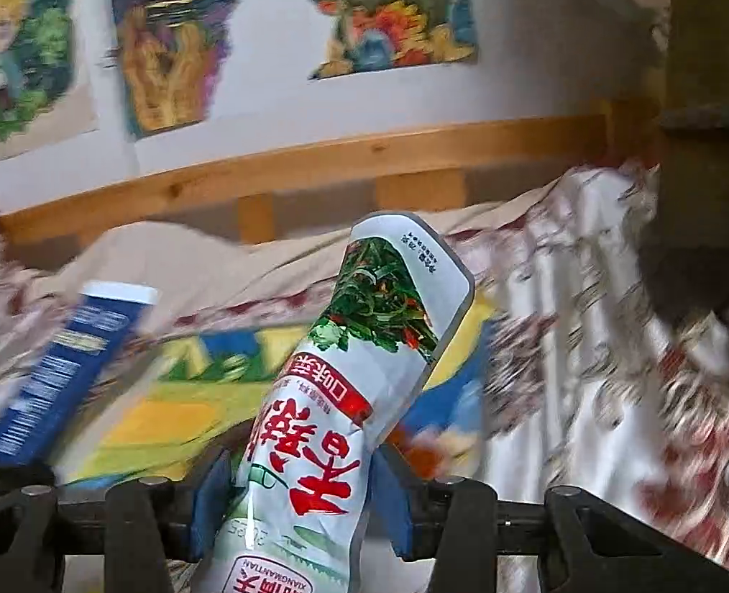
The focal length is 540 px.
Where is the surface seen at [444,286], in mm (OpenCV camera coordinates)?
(25, -3, 167)

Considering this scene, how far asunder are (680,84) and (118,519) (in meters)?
0.382

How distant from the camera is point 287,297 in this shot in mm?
614

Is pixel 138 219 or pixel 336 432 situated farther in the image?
pixel 138 219

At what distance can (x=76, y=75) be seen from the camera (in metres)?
0.705

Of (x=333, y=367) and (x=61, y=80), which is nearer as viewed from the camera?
(x=333, y=367)

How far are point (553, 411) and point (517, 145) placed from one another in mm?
434

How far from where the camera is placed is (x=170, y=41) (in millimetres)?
689

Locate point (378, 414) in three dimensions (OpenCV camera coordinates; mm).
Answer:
(4, 31, 140)

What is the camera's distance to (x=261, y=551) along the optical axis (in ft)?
0.345

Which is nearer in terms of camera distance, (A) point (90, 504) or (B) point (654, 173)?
(A) point (90, 504)

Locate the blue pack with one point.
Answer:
(66, 380)

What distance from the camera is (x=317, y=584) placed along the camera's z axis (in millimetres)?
106

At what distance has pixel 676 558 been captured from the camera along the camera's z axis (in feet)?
0.204

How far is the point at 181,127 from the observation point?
0.736 m

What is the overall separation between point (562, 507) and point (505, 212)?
1.899 feet

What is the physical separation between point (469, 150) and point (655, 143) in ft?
0.811

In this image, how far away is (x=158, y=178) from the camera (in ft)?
2.304
